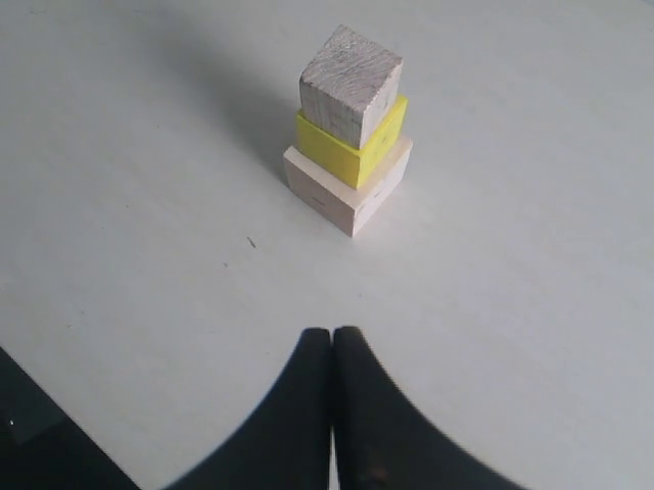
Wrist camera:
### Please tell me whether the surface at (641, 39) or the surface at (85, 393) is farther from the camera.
The surface at (641, 39)

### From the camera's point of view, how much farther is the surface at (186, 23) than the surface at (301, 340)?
0.473 m

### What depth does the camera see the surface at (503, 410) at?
0.431 m

